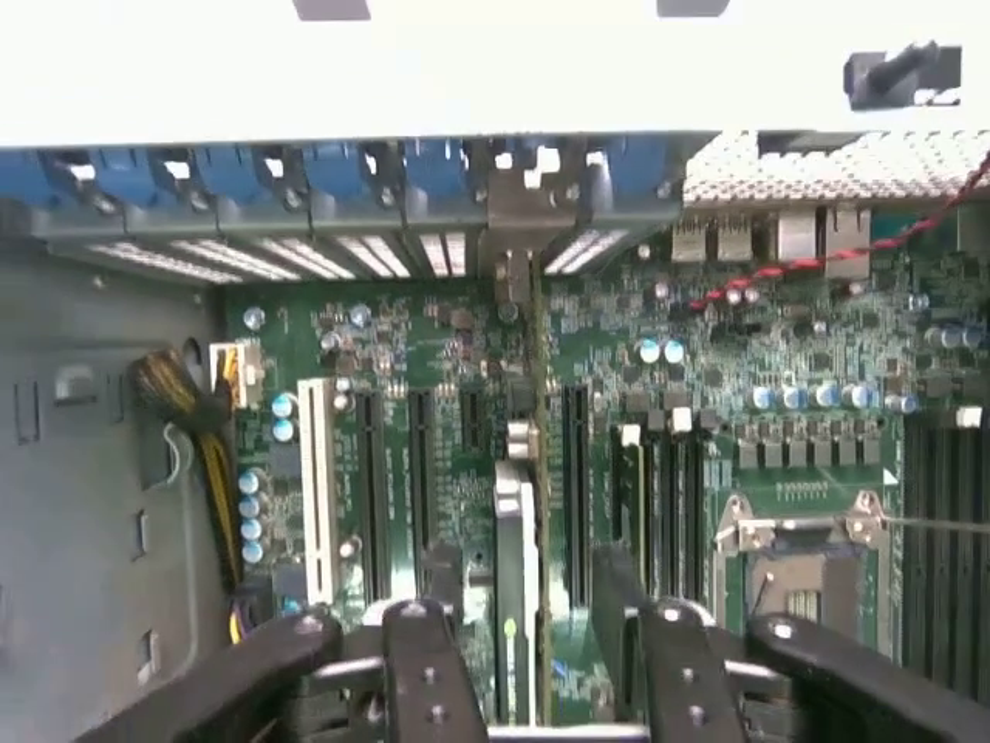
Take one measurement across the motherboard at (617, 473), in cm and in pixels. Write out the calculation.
Actual size ≈ 27.3 cm
Edges: (241, 528), (904, 432)
Apparent size = sqrt((904 - 241)^2 + (528 - 432)^2) = 670 px
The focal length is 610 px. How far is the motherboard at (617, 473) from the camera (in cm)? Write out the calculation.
Distance = focal length * actual size / apparent size = 610 * 27.3 / 670 = 24.9 cm
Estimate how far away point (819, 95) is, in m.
0.095
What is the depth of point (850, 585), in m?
0.253
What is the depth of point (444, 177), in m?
0.124
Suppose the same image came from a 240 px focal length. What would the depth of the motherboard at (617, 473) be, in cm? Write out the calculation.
Distance = focal length * actual size / apparent size = 240 * 27.3 / 670 = 9.8 cm
